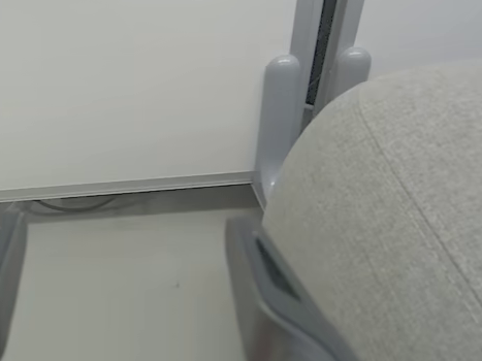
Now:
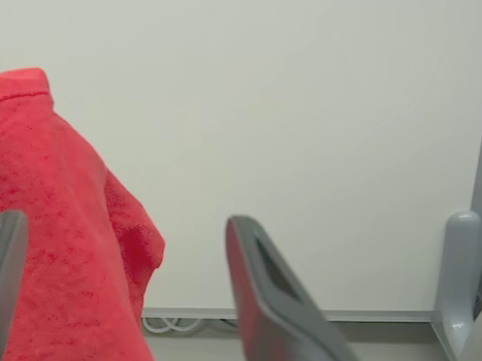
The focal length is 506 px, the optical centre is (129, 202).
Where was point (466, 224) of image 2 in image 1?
[285, 70]
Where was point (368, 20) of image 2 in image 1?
out of view
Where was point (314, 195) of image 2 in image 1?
[118, 39]
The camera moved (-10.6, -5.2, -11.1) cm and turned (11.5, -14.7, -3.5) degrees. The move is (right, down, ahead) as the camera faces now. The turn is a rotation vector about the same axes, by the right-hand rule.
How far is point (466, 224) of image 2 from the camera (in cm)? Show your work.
In image 1: (285, 70)
Lens distortion: too large to triangulate
Depth ≈ 64.0 cm
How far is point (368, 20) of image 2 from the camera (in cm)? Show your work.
In image 1: out of view, so can't triangulate
Depth ≈ 55.7 cm
